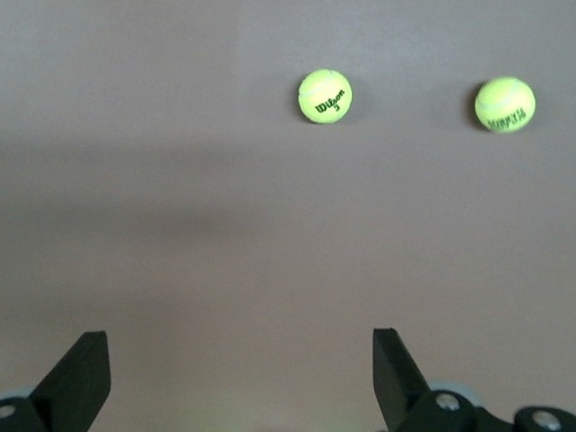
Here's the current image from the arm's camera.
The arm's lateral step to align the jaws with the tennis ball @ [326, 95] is 8.4 cm right.
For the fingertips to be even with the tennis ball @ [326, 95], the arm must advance 41.0 cm.
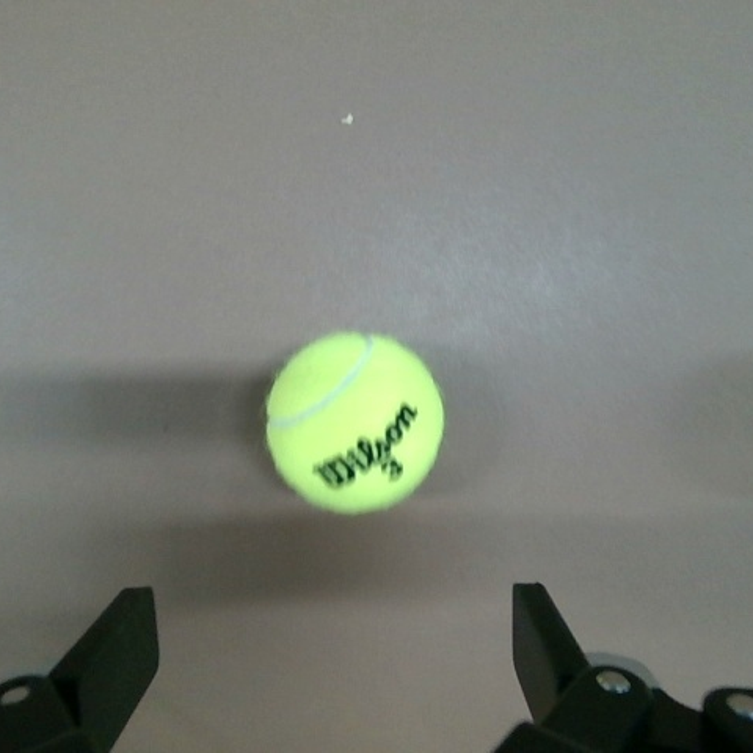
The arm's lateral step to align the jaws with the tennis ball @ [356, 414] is 0.5 cm right.
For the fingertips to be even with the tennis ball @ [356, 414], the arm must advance 5.5 cm.
